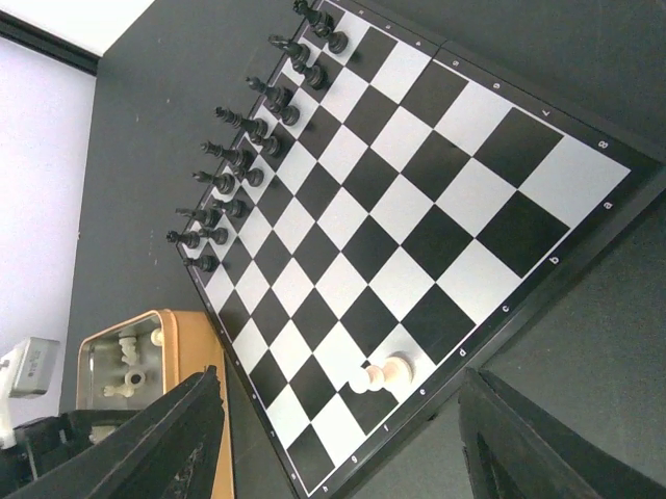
When you look at this picture and think about how far things are from the camera, which would you say is nearer, the point at 487,471 or the point at 271,185?
(1) the point at 487,471 (2) the point at 271,185
(1)

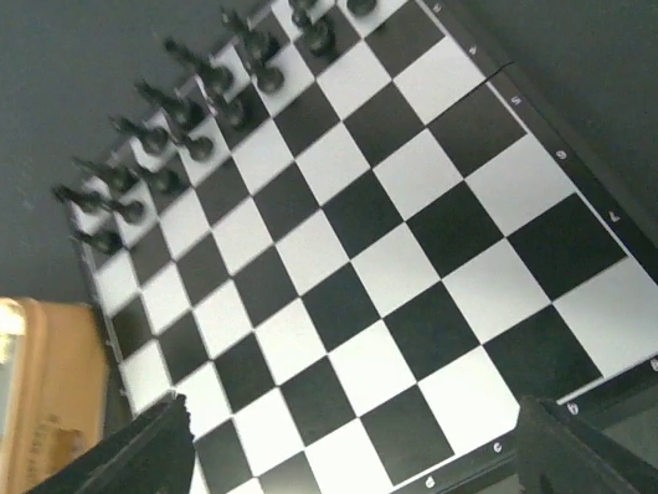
When you look at this picture and think about how far things are from the camera, which would you say is nearer, the point at 656,380 or the point at 196,349?
(1) the point at 196,349 (2) the point at 656,380
(2)

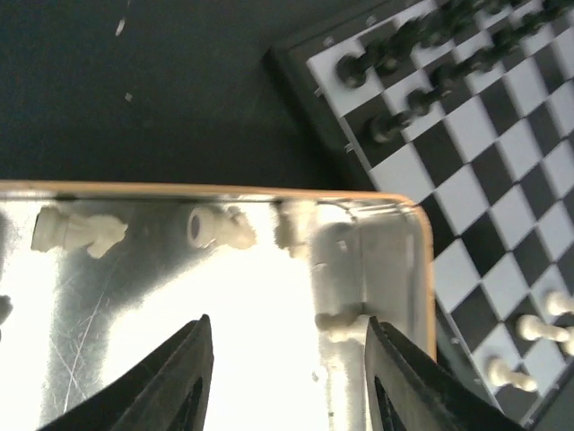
When you look at this picture and think about how far things are from the camera, which would you say is nearer, the point at 32,52 or the point at 486,376?
(1) the point at 486,376 (2) the point at 32,52
(2)

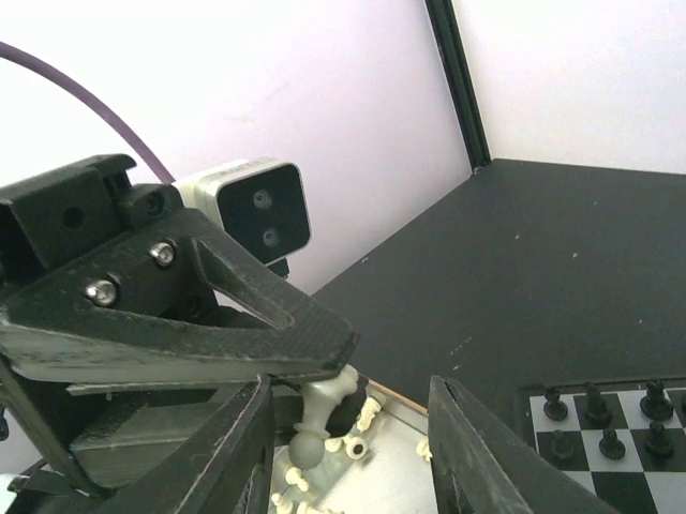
When you look at this picture and think about how far things are from the camera, which would you say is nearer, the point at 252,342 or the point at 518,70?
(1) the point at 518,70 (2) the point at 252,342
(2)

